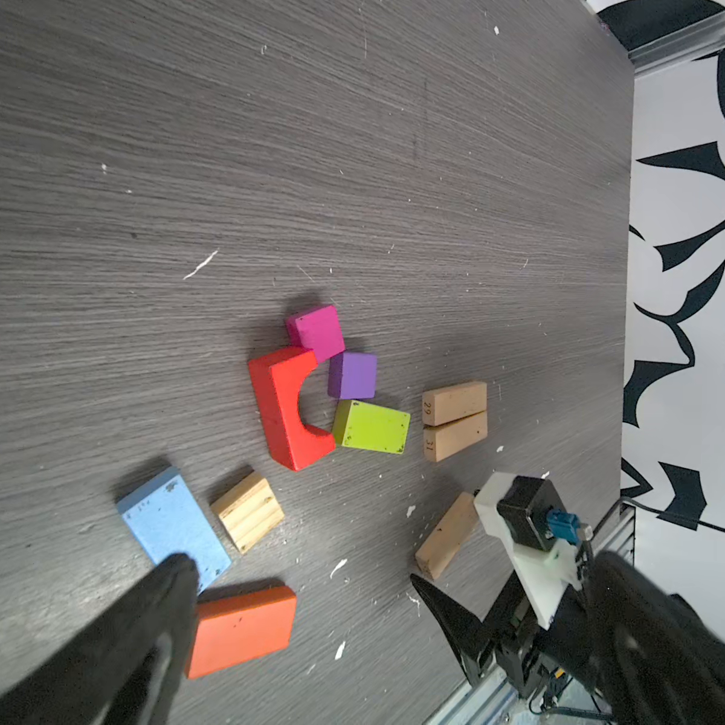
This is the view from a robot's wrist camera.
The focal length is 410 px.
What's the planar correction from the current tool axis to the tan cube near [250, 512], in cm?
Left: 7.6 centimetres, down: 9.4 centimetres
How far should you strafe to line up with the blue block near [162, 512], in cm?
Left: 10.9 centimetres
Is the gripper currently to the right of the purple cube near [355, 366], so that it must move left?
Yes
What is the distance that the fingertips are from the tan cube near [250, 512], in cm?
16.0 centimetres
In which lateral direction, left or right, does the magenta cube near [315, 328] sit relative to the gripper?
Left
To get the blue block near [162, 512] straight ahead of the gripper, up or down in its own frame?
Down
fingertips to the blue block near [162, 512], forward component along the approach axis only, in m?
0.083 metres
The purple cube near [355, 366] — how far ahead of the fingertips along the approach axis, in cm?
17.9 centimetres
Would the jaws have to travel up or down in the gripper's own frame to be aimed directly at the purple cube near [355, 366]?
Down
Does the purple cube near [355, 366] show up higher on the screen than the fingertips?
Yes
